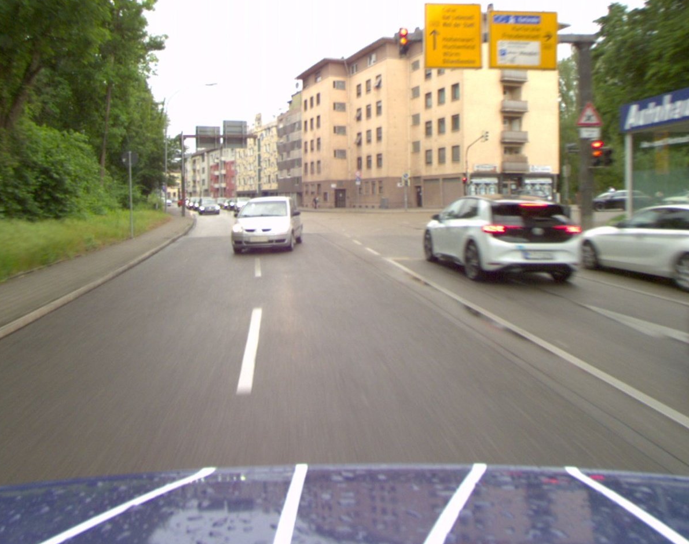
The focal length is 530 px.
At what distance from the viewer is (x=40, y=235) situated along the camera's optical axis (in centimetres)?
1242

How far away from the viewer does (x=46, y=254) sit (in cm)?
1117

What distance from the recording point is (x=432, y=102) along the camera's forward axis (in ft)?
171

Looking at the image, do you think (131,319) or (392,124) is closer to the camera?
(131,319)

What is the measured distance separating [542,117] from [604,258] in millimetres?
44502

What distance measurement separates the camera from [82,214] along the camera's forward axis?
23161 millimetres

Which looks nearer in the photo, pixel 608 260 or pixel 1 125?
pixel 608 260

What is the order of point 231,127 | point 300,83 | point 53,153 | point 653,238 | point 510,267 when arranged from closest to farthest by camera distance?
point 510,267 → point 653,238 → point 53,153 → point 231,127 → point 300,83

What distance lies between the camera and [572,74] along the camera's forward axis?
2318 inches

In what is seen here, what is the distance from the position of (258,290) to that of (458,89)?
1733 inches

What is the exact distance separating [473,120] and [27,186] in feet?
130

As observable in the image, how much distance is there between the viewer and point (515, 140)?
163ft

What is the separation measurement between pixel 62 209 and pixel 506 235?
15897 millimetres

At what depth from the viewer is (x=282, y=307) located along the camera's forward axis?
795 cm

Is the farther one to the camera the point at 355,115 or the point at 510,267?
the point at 355,115

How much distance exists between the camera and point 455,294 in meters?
8.99

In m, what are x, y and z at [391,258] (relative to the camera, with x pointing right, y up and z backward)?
(1.13, 0.38, -13.50)

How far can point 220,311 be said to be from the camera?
308 inches

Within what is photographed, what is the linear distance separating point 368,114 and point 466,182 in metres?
16.6

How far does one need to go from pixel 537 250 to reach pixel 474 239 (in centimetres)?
105

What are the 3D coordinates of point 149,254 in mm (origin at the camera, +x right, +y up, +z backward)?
(-5623, 516, -14724)

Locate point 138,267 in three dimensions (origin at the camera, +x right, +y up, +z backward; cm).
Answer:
(-515, 14, -1280)

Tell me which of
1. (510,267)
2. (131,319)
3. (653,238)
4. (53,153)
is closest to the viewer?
(131,319)
